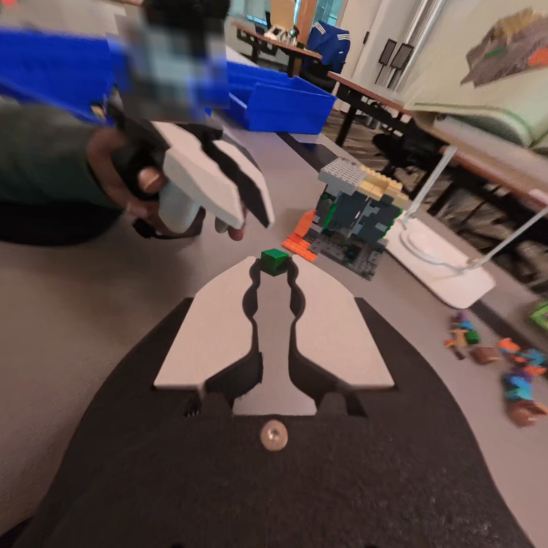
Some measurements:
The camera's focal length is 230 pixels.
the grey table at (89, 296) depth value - 20.4 centimeters.
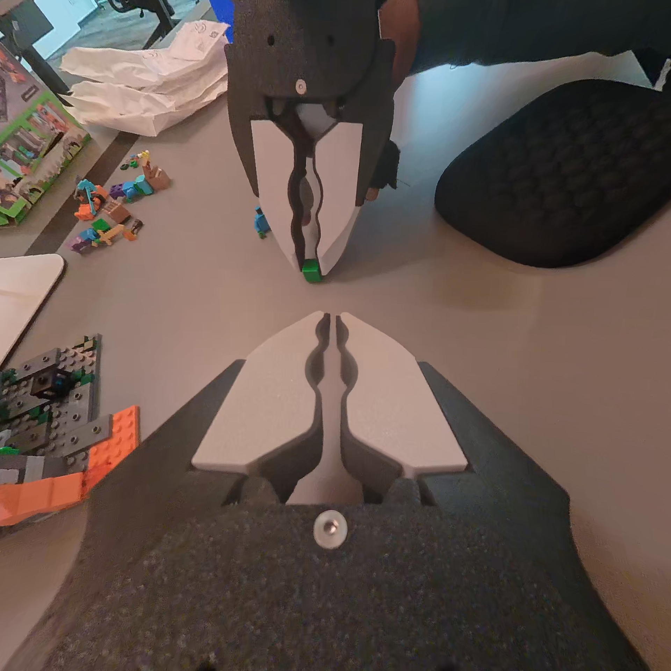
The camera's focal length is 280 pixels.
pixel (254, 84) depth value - 14.9 centimeters.
